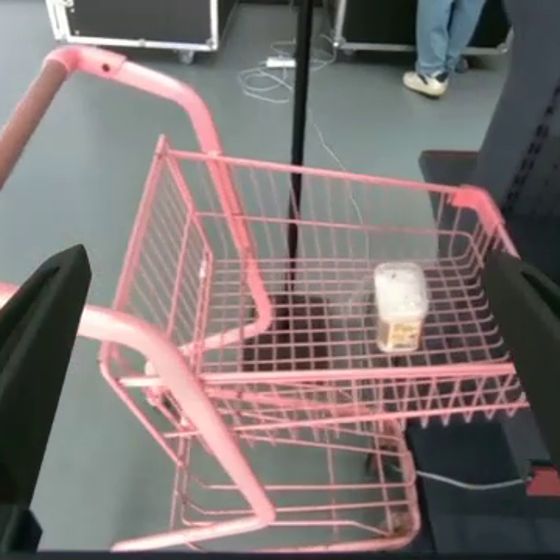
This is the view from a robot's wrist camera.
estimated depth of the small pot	626 mm
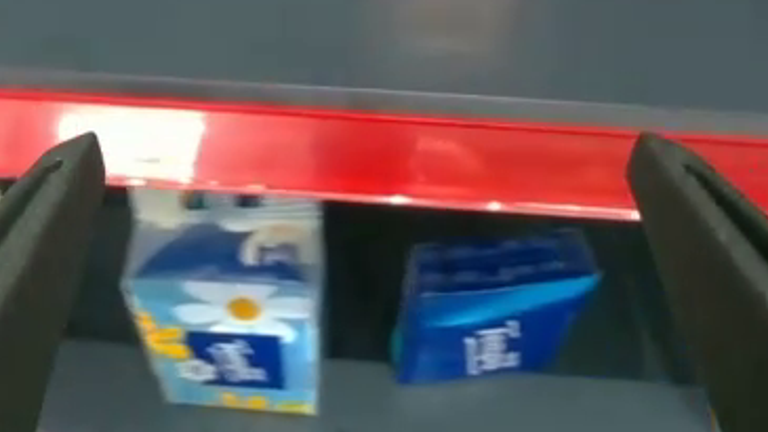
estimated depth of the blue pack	567 mm
